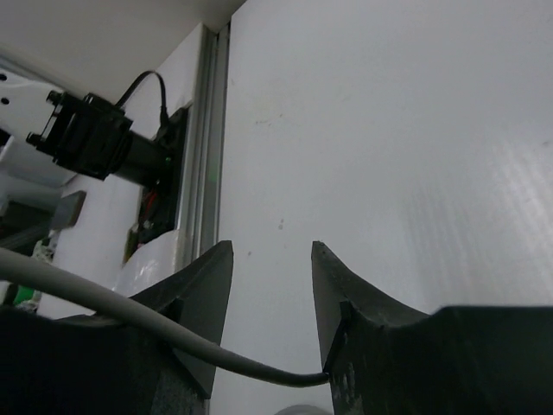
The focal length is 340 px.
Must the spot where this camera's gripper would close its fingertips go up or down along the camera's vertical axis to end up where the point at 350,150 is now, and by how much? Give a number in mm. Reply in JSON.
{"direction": "up", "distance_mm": 60}

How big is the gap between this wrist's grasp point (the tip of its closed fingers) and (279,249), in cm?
12.1

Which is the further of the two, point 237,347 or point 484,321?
point 237,347

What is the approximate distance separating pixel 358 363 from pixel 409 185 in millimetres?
174

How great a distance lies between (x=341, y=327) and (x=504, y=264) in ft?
0.424

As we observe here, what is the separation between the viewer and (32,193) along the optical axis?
235.9 cm

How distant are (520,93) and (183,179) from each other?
34.4 centimetres

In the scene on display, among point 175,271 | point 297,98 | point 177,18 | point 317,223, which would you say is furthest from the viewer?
point 177,18

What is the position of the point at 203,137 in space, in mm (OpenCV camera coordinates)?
(-107, -90, 449)

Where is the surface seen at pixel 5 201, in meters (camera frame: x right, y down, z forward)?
(-1.972, -0.028, 2.372)

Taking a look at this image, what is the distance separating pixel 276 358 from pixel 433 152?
171mm

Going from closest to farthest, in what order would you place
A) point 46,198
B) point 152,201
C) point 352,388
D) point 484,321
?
point 484,321 < point 352,388 < point 152,201 < point 46,198

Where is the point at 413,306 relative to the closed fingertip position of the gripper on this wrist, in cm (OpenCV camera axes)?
(7.6, 3.6, 3.4)

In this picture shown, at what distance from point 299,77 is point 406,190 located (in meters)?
0.181

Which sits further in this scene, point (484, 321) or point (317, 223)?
point (317, 223)

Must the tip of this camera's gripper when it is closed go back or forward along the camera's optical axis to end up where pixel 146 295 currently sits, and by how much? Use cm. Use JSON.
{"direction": "back", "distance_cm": 6.3}

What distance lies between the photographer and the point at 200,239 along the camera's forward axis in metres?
0.366

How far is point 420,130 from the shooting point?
0.219 metres

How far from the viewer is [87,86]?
681 mm

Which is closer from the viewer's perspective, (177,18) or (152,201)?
(152,201)

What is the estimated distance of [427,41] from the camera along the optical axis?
24.1 cm

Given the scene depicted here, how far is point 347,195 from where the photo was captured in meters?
0.241

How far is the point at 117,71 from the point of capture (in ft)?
2.174

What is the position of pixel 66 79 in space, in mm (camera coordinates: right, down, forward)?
(-426, -247, 658)

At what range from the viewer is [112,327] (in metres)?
0.048

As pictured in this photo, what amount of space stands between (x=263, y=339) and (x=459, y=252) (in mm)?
147

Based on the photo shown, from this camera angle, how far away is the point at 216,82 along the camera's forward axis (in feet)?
1.623
